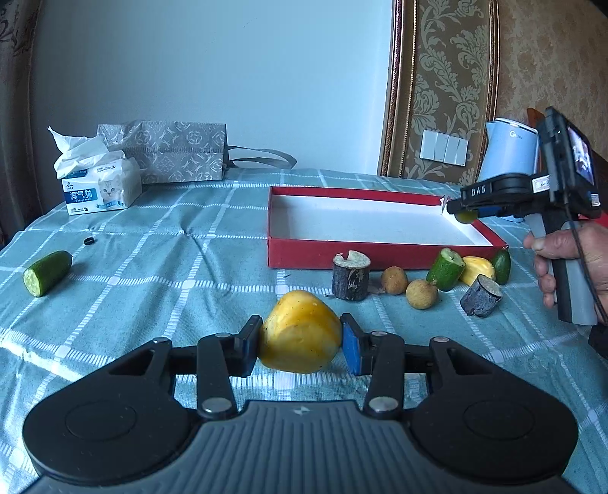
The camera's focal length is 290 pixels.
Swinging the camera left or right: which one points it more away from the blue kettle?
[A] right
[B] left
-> [B] left
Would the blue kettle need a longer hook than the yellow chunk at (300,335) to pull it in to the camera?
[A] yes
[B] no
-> [A] yes
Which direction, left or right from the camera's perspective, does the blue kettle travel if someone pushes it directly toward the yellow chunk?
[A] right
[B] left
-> [B] left
